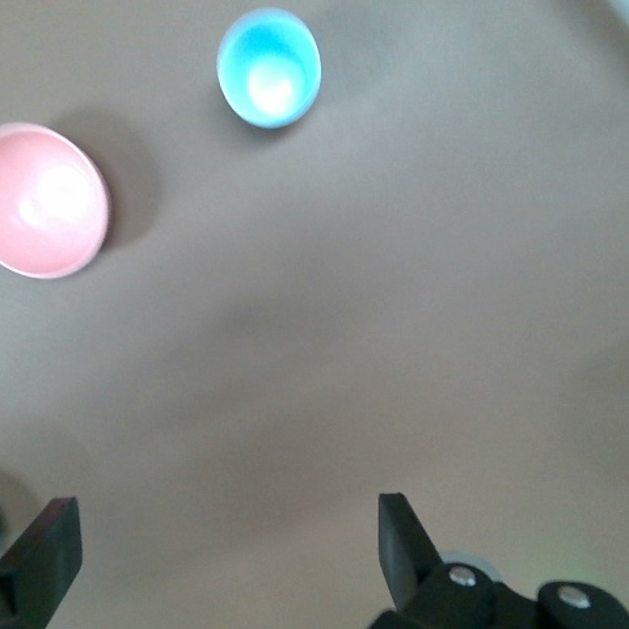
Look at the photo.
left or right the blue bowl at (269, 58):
Right
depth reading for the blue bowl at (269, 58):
43.3cm
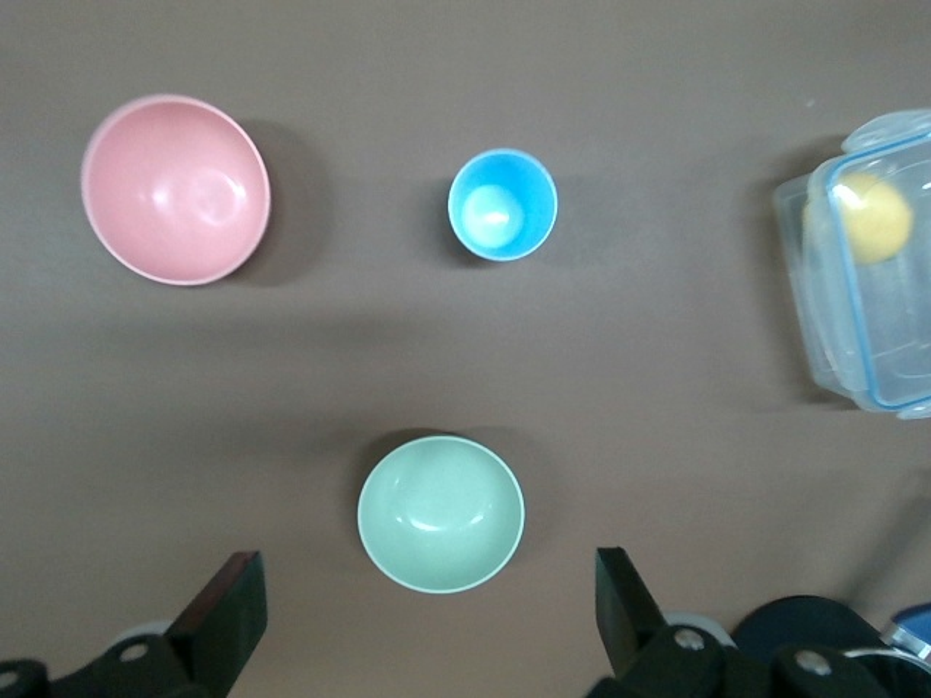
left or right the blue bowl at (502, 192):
Right
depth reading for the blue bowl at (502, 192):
45.8cm
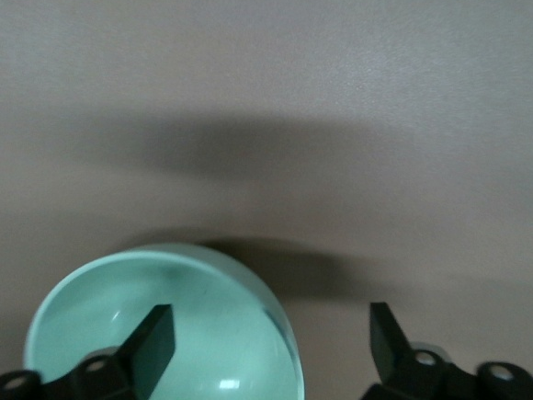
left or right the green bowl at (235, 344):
Left
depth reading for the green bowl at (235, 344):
20.8cm
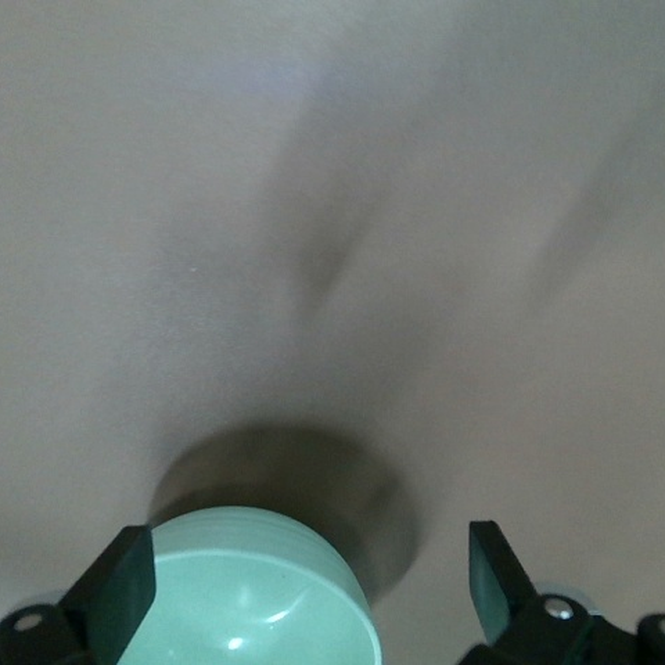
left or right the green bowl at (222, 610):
Left
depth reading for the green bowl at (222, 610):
25.5cm
